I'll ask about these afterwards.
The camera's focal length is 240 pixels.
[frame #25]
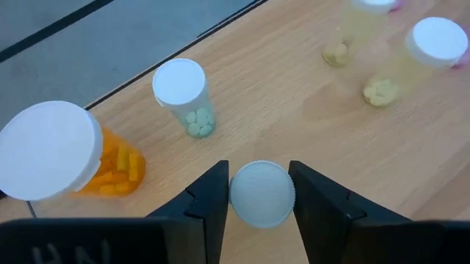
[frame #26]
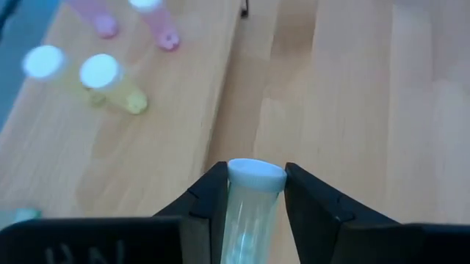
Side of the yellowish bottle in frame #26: left.
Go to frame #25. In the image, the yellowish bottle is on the right.
